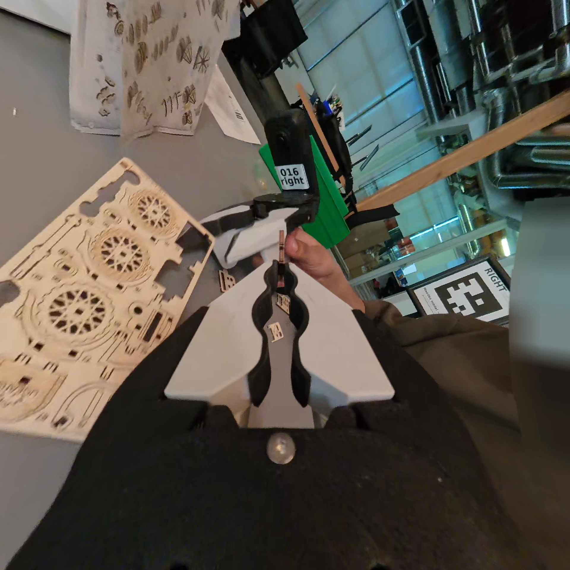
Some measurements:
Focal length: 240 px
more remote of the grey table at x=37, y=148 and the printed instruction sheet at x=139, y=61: The printed instruction sheet.
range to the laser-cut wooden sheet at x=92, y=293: 15.2 centimeters.
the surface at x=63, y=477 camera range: 11.4 centimeters.
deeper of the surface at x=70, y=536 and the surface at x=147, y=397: The surface at x=147, y=397.
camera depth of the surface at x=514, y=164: 316.1 centimeters.
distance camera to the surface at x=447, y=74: 398.7 centimeters.
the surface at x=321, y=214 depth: 58.1 centimeters.
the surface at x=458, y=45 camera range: 374.6 centimeters.
